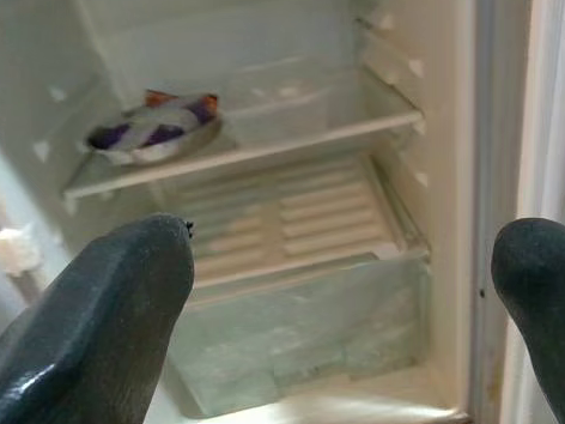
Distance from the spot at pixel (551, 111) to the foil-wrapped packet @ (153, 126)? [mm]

403 millimetres

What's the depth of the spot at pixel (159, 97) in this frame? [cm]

62.6 centimetres

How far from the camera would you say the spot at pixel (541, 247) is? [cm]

8.4 centimetres

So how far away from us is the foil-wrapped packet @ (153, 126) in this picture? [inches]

21.5 inches

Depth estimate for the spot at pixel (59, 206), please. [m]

0.511 metres

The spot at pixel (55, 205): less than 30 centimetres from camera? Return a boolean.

False

